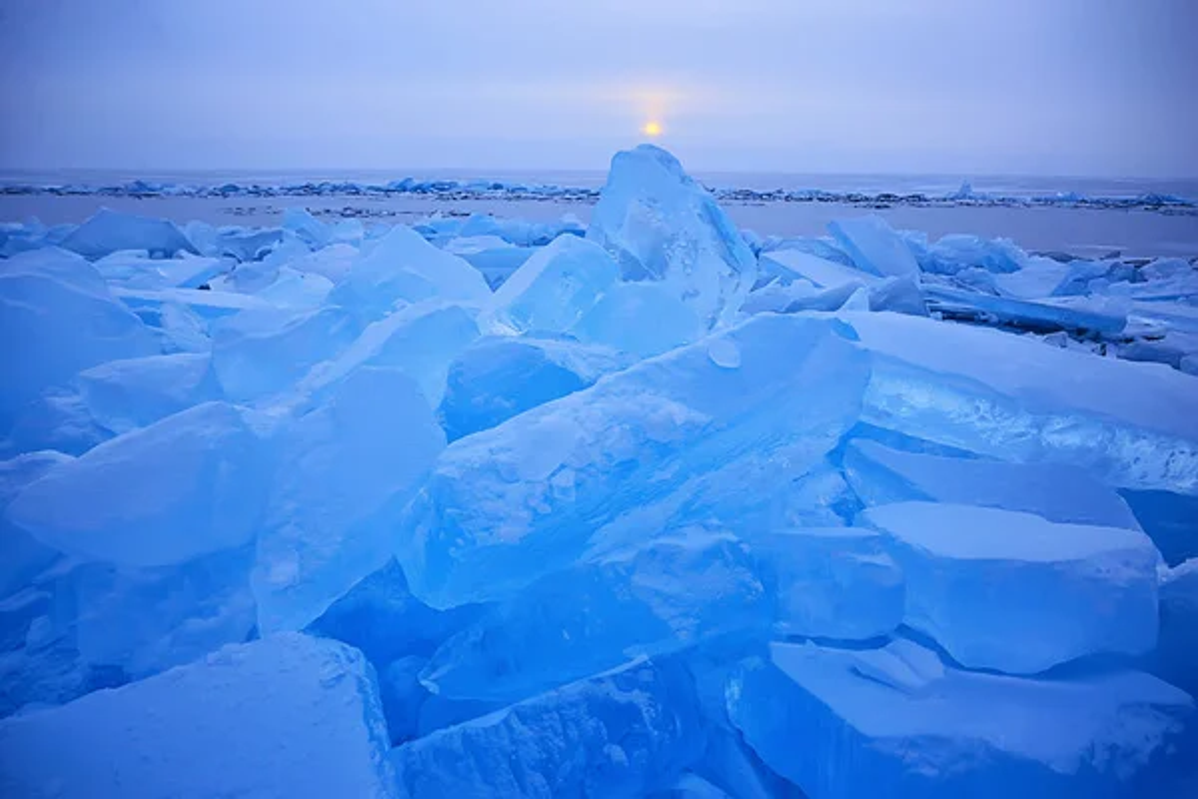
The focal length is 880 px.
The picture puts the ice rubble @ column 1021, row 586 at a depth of 1.82 meters.
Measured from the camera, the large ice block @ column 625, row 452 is 2.08 meters away.
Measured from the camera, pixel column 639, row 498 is 2.15 meters away.
